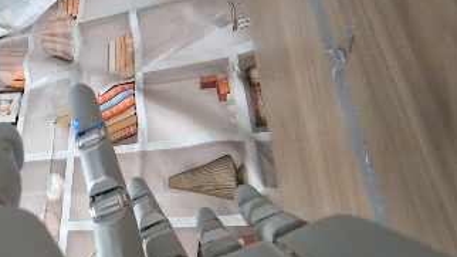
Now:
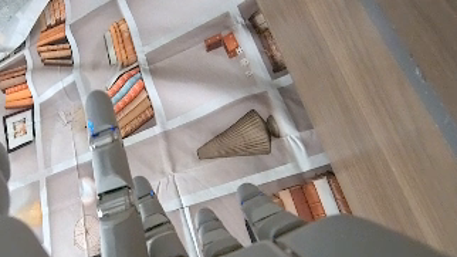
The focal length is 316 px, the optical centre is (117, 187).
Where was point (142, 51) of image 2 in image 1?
[141, 70]
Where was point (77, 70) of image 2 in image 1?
[75, 68]
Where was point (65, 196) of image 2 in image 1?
[31, 187]
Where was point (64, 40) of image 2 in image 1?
[69, 36]
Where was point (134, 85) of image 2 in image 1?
[125, 99]
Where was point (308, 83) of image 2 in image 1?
[281, 144]
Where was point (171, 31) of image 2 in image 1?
[171, 59]
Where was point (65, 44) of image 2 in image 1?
[70, 40]
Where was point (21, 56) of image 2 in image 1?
[24, 38]
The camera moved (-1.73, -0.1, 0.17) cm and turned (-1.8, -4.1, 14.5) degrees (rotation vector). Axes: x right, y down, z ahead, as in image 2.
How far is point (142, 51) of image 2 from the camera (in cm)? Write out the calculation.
In image 1: (141, 70)
Lens distortion: small, but non-square pixels can throw off triangulation
Depth by eye ≈ 70.1 cm
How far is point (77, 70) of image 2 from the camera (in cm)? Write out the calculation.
In image 1: (75, 68)
Lens distortion: small, but non-square pixels can throw off triangulation
Depth by eye ≈ 77.0 cm
